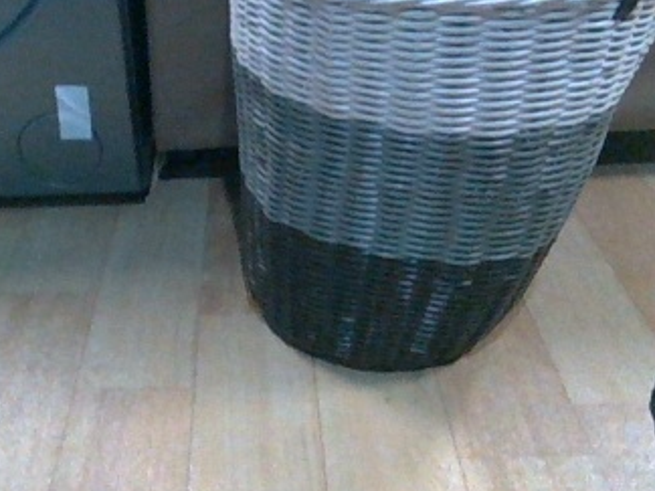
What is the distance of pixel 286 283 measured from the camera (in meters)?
0.82

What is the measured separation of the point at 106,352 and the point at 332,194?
32.5 cm

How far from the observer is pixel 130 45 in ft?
2.94

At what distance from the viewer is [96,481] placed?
0.73 meters

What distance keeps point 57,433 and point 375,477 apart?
1.006ft

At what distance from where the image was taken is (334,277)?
775 mm

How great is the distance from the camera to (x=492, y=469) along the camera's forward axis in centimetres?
76.8

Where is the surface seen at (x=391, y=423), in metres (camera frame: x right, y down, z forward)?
(0.059, 0.171, 0.798)

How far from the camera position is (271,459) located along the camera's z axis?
0.76m

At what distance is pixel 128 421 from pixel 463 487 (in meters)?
0.32

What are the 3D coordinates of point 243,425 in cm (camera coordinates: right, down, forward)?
(-8.3, 17.4, 78.7)

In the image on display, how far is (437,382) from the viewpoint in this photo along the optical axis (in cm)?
84.3

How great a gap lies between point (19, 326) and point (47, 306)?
39mm

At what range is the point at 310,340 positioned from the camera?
0.84m

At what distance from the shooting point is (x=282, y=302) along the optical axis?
834mm

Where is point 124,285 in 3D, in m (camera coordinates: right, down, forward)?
(-0.245, 0.049, 0.956)
